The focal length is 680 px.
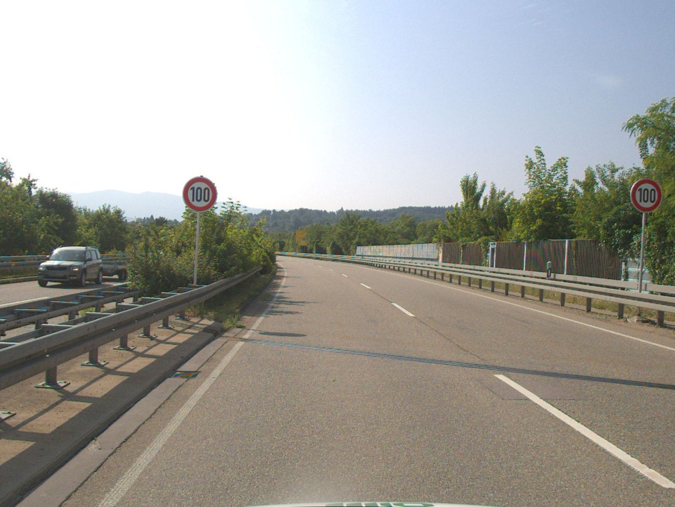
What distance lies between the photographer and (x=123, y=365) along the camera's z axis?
338 inches

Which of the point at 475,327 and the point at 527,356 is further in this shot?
the point at 475,327

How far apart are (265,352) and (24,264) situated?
2567cm

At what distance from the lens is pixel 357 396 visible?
741 cm

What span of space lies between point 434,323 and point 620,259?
11.0m

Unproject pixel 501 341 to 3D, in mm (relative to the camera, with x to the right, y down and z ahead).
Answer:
(3010, 1535, 12452)

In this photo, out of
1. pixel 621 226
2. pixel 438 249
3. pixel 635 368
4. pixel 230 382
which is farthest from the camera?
pixel 438 249

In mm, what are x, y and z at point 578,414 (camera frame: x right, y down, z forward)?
(2385, 1517, 6721)

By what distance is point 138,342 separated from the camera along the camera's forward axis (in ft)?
34.8

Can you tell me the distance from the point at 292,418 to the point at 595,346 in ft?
24.1

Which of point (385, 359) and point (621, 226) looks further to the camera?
point (621, 226)

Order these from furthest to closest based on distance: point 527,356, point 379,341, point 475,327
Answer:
point 475,327, point 379,341, point 527,356

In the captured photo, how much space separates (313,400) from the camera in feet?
23.7

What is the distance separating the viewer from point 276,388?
7899 millimetres

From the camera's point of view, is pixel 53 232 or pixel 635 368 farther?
pixel 53 232

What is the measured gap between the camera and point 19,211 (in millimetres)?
39883

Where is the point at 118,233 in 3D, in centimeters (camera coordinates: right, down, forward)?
(-2353, -199, 7344)

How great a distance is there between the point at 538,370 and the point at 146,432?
5665 millimetres

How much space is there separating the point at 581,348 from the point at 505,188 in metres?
33.1

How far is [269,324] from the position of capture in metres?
15.0

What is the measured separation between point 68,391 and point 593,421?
520 centimetres

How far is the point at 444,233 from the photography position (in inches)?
1976

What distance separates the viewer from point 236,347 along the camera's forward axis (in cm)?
1109
